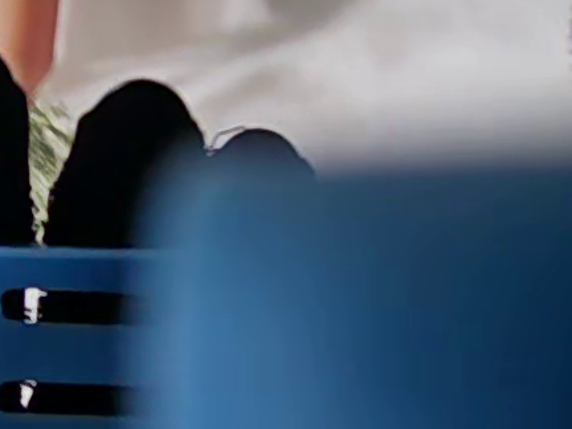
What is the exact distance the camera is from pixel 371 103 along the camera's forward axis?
58.0 cm

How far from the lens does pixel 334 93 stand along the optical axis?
0.572m

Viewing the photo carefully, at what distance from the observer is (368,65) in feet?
1.889

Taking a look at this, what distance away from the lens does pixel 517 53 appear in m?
0.604

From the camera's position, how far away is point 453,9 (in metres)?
0.586

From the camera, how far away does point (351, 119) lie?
22.75 inches
